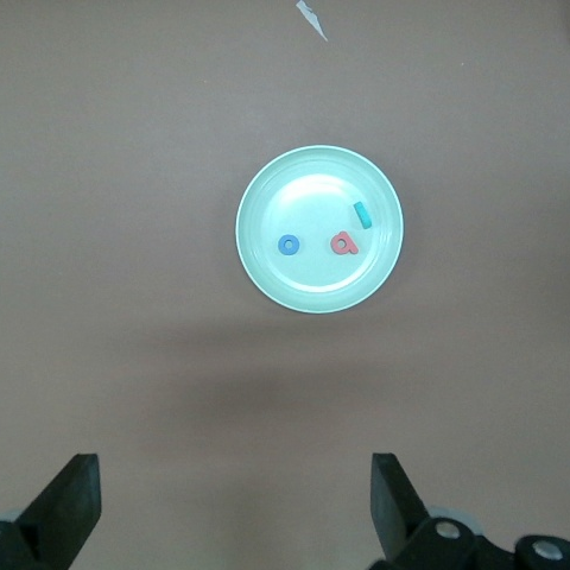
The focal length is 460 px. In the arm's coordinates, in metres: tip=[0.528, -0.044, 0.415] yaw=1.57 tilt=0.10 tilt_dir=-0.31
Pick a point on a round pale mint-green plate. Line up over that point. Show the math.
Round pale mint-green plate: pixel (316, 192)
Spot straight below the gripper: (267, 280)
Gap right in the picture ≈ 0.060 m
Gap up in the picture ≈ 0.103 m
Picture right, in the arm's axes = (cos(yaw), sin(yaw)) = (cos(1.57), sin(1.57)) = (0.001, 1.000)
Picture up, in the arm's axes = (-sin(yaw), cos(yaw)) = (-1.000, 0.001)
Move = gap right × picture right + gap up × picture up = 0.060 × (0.001, 1.000) + 0.103 × (-1.000, 0.001) = (-0.103, 0.060) m
New position = tip + move = (0.528, -0.044) + (-0.103, 0.060) = (0.425, 0.016) m
Distance to move = √((-0.103)² + 0.060²) = 0.119 m
Lined up already (within 0.02 m)? 0.119 ≥ 0.02, so no
